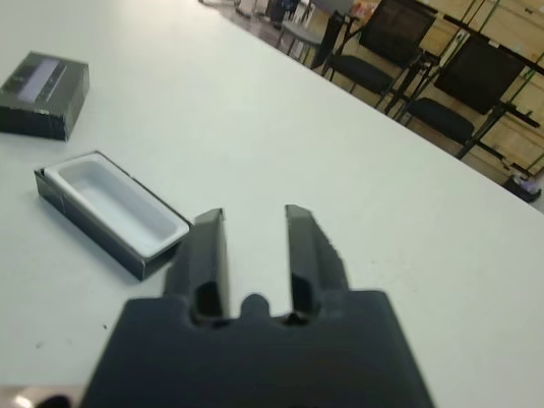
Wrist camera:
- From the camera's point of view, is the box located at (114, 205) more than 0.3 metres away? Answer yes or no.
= no
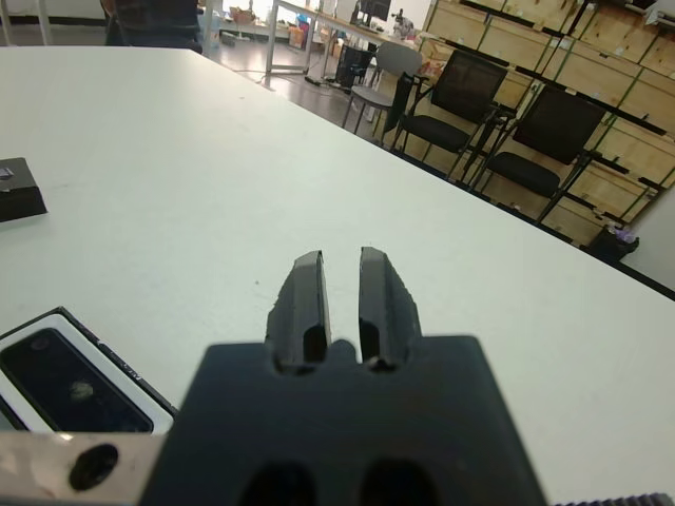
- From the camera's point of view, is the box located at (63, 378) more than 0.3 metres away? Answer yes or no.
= no
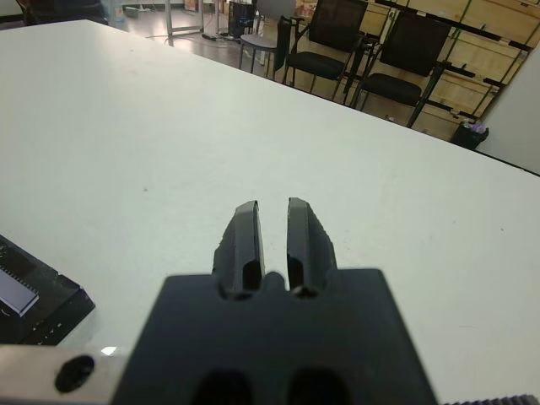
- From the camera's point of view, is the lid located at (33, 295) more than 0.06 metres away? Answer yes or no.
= yes
